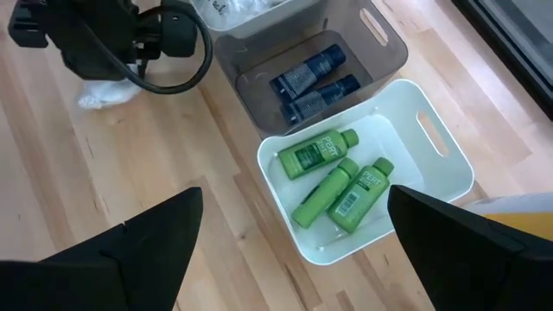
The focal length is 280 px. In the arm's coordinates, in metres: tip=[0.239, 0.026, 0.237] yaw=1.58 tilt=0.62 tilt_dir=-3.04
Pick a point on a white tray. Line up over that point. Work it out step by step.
White tray: at (449, 160)
Spot straight below the gripper: (297, 219)
Error right in the image ~ 0.166 m
Error up in the image ~ 0.061 m
Image right, in the arm's axes = (cos(yaw), sin(yaw)) = (cos(1.58), sin(1.58)) = (-0.009, 1.000)
Image up, in the arm's axes = (-sin(yaw), cos(yaw)) = (-1.000, -0.009)
Move = error right * image right + error up * image up = 0.166 * (-0.009, 1.000) + 0.061 * (-1.000, -0.009) = (-0.062, 0.165) m
Goal = tip + move = (0.239, 0.026) + (-0.062, 0.165) = (0.177, 0.191) m
Distance to move = sqrt((-0.062)**2 + 0.165**2) = 0.176 m
Already lined up (within 0.02 m)? 0.176 >= 0.02, so no
